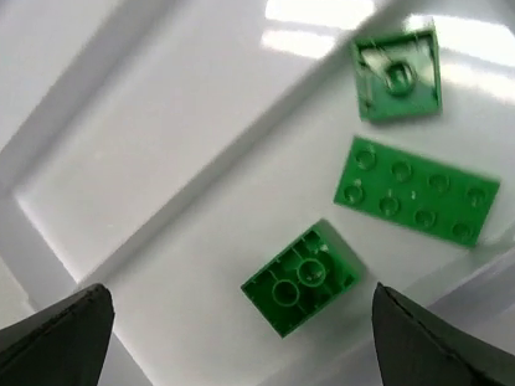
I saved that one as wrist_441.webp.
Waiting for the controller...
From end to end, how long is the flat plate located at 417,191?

2.5 inches

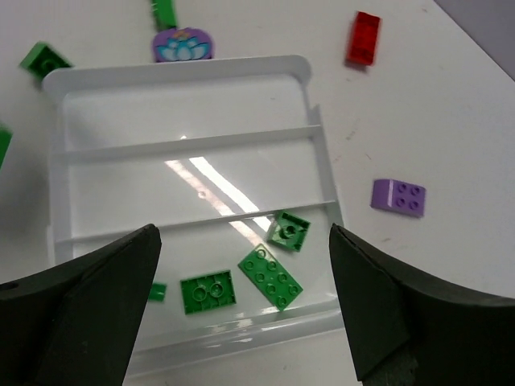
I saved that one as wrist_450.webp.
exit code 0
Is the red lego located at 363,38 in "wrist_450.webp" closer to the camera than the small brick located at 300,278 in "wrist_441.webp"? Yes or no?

no

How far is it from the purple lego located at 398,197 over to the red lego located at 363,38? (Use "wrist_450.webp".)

7.6 inches

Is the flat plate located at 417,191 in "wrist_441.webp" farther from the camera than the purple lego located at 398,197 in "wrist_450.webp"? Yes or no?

no

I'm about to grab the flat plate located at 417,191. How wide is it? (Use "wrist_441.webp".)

1.2 inches

